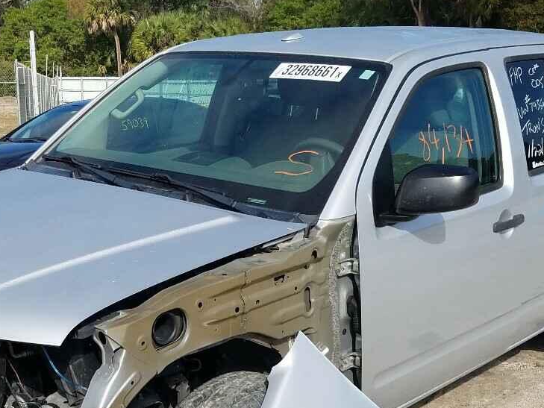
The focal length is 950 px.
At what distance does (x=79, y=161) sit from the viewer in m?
4.20

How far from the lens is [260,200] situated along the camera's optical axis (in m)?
3.57

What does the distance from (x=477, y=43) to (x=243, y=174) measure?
1.40 metres

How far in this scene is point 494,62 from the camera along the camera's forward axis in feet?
14.7

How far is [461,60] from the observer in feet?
14.0

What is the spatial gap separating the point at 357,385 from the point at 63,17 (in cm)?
5175

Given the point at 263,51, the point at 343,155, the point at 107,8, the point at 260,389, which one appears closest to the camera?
the point at 260,389

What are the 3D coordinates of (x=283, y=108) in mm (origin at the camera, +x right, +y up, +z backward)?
(46, 391, -3963)

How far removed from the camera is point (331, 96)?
153 inches

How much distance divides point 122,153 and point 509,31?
2.10 meters

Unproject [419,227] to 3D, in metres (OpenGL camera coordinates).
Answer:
(0.57, -0.09, -3.77)

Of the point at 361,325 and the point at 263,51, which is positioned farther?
the point at 263,51

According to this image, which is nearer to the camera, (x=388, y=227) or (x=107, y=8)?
(x=388, y=227)

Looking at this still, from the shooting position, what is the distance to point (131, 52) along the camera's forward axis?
51348mm

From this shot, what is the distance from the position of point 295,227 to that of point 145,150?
1057 millimetres

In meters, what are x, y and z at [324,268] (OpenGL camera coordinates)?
(0.18, -0.23, -3.35)

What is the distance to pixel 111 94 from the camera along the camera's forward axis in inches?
186

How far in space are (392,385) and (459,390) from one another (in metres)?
1.74

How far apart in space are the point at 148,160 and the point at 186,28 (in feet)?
154

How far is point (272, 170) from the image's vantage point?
12.2ft

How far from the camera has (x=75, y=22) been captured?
53133 millimetres

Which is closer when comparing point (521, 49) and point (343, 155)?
point (343, 155)

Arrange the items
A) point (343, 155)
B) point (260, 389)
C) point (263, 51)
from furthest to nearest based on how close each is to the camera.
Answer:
point (263, 51) > point (343, 155) > point (260, 389)
